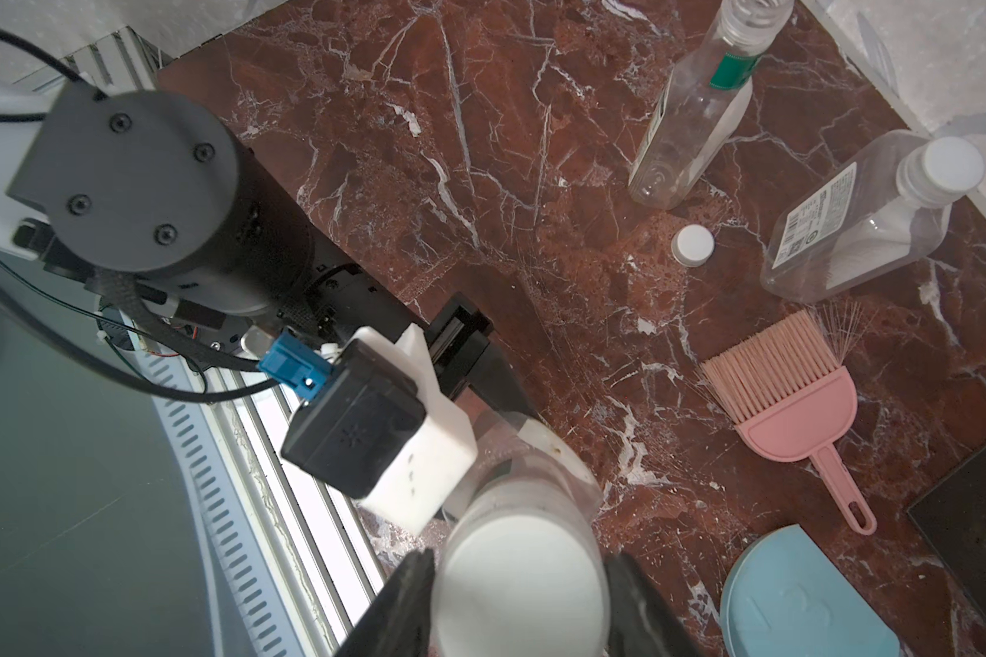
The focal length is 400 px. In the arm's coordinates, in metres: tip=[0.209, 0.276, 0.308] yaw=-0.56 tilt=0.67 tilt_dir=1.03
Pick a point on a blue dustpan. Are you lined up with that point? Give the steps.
Blue dustpan: pixel (809, 639)
Where the gripper would land, going straight down: (518, 568)
Gap right in the picture ~ 0.258 m
Gap up in the picture ~ -0.139 m
Picture right, in the arm's axes = (cos(yaw), sin(yaw)) = (cos(-0.56), sin(-0.56)) = (0.847, -0.531)
Picture up, in the arm's axes = (-sin(yaw), cos(yaw)) = (0.531, 0.847)
Move = gap right * picture right + gap up * picture up = 0.258 * (0.847, -0.531) + (-0.139) * (0.531, 0.847) = (0.145, -0.255) m
Goal = tip + move = (0.209, 0.276) + (0.145, -0.255) = (0.354, 0.021) m
Distance to move = sqrt(0.145**2 + (-0.255)**2) = 0.293 m
Lined up (within 0.02 m)? 0.293 >= 0.02, so no
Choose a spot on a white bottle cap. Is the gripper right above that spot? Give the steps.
White bottle cap: pixel (691, 245)
Where the gripper would land, going straight down: (518, 568)
Gap right in the picture ~ 0.174 m
Gap up in the picture ~ 0.208 m
Picture right, in the arm's axes = (cos(yaw), sin(yaw)) = (cos(-0.56), sin(-0.56)) = (0.847, -0.531)
Picture up, in the arm's axes = (-sin(yaw), cos(yaw)) = (0.531, 0.847)
Move = gap right * picture right + gap up * picture up = 0.174 * (0.847, -0.531) + 0.208 * (0.531, 0.847) = (0.258, 0.084) m
Goal = tip + move = (0.209, 0.276) + (0.258, 0.084) = (0.467, 0.360) m
Distance to move = sqrt(0.258**2 + 0.084**2) = 0.271 m
Lined up (within 0.02 m)? 0.271 >= 0.02, so no
